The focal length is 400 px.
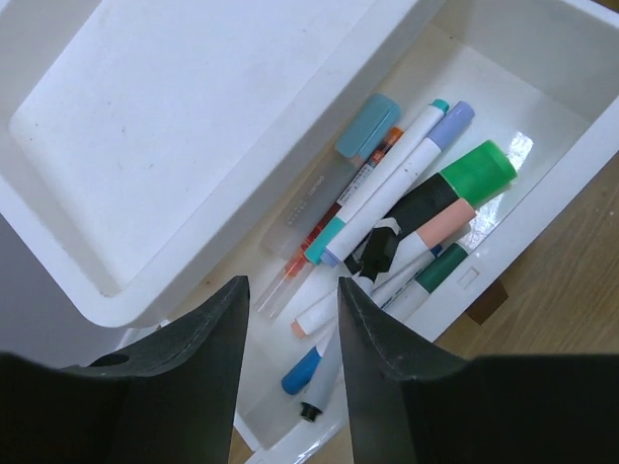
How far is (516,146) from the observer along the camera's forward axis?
227mm

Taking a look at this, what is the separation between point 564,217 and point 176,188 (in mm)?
332

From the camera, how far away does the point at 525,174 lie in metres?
0.22

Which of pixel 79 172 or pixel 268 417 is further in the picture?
pixel 79 172

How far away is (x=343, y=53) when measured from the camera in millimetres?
172

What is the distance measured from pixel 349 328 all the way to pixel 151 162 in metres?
0.15

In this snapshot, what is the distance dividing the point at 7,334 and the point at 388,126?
1.208 feet

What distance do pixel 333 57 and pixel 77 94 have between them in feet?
0.54

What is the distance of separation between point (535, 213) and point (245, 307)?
0.12 m

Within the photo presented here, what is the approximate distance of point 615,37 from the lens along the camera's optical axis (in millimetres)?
165

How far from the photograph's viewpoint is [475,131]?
23.5 centimetres

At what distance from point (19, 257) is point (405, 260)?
12.18 inches

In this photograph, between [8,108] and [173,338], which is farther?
[8,108]

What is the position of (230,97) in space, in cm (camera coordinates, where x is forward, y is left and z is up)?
(20.0, 4.0, 6.8)

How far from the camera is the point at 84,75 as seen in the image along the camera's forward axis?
0.24 m

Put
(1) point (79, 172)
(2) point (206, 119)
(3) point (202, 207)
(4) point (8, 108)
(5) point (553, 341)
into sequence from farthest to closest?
(5) point (553, 341)
(4) point (8, 108)
(1) point (79, 172)
(2) point (206, 119)
(3) point (202, 207)

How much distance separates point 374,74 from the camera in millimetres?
181

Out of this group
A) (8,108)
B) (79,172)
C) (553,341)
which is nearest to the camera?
(79,172)

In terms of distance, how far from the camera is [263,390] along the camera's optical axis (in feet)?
0.70

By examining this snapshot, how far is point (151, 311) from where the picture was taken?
0.19 meters

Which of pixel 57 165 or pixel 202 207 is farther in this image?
pixel 57 165

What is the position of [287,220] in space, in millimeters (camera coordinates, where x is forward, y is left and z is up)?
(247, 14, 7)

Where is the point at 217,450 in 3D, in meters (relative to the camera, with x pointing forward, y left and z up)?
(0.095, 0.022, -0.053)
